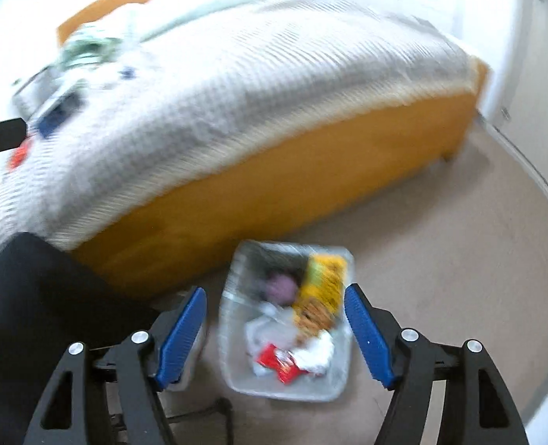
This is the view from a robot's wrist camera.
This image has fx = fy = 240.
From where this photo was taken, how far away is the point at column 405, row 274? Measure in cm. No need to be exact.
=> roughly 52 cm
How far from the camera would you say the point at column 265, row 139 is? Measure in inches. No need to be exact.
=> roughly 13 in
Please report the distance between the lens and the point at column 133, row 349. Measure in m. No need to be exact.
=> roughly 0.06 m
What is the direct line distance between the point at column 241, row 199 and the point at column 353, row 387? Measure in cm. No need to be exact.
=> roughly 46 cm
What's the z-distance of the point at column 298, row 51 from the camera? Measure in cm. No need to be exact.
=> roughly 31 cm
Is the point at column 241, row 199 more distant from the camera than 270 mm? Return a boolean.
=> true
